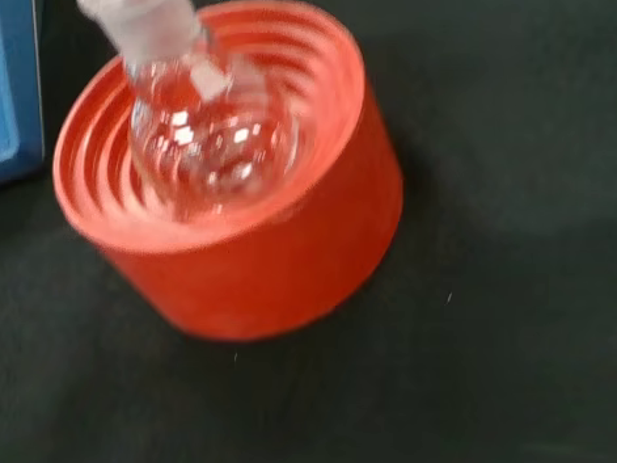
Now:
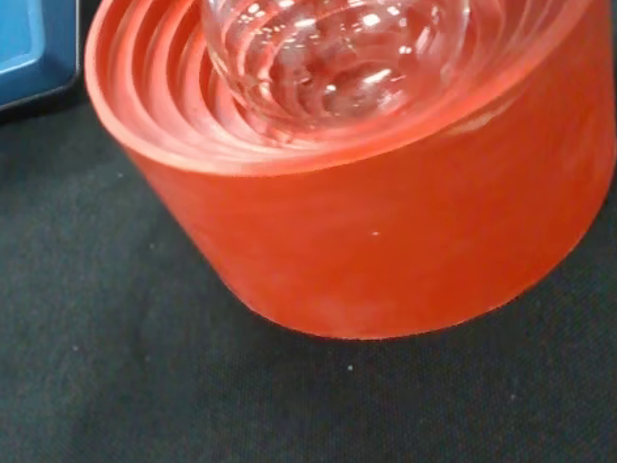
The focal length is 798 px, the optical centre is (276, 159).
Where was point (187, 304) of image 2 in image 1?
[131, 322]
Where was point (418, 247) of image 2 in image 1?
[265, 282]
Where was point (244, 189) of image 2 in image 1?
[158, 257]
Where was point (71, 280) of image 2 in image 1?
[49, 309]
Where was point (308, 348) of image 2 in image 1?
[209, 346]
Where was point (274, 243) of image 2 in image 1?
[180, 285]
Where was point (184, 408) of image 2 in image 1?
[131, 390]
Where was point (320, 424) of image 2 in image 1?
[216, 393]
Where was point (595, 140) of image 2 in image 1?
[373, 210]
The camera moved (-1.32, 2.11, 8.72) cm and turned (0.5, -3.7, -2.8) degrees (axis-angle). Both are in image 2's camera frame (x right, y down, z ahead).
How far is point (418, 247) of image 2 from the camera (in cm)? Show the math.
Same point in image 1: (265, 282)
Lens distortion: small
Corrected for the turn = (265, 282) rotated by (-0.5, 3.7, 2.8) degrees = (310, 290)
Parallax in x = 310 - 418 = -108 px
Pixels from centre = 310 - 276 = 34 px
Depth = (focal length * move right - pixels from centre * move ahead) / parallax = (798 * (-1.32) - 34 * 8.72) / (-108) = (-1053.36 - 296.48) / (-108) = -1349.84 / (-108) = 12.5 cm
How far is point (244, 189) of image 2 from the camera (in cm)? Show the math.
Same point in image 1: (158, 257)
Lens distortion: small
Corrected for the turn = (158, 257) rotated by (-0.5, 3.7, 2.8) degrees = (205, 259)
Parallax in y = 259 - 189 = 70 px
Pixels from centre = 259 - 159 = 100 px
Depth = (focal length * move down - pixels from centre * move ahead) / parallax = (798 * 2.11 - 100 * 8.72) / 70 = (1683.78 - 872) / 70 = 811.78 / 70 = 11.6 cm
